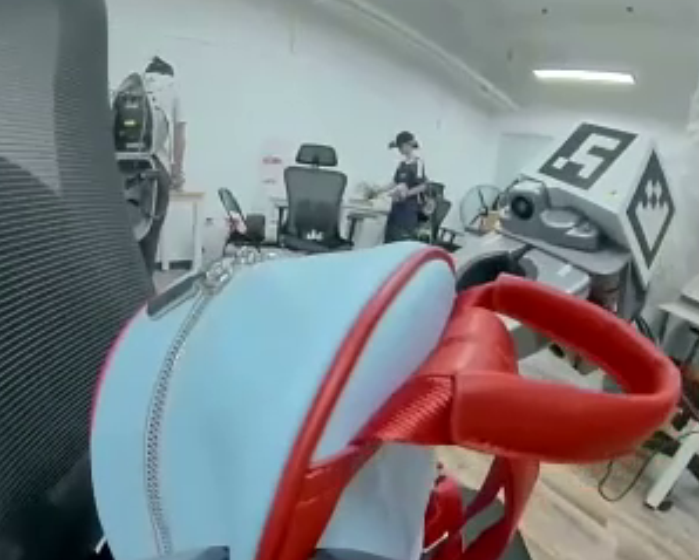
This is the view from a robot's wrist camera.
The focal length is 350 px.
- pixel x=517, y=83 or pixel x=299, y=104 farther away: pixel x=517, y=83
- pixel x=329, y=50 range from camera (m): 3.82
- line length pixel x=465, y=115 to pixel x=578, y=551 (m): 5.87
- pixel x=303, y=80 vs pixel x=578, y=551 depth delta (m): 2.86
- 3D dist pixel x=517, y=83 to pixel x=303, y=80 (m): 4.06
